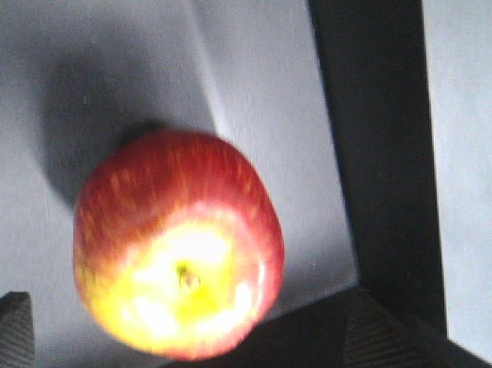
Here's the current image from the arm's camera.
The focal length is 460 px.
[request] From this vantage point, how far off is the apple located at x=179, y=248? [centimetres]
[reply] 13.0
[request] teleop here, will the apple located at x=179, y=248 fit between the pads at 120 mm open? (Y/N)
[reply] Y.
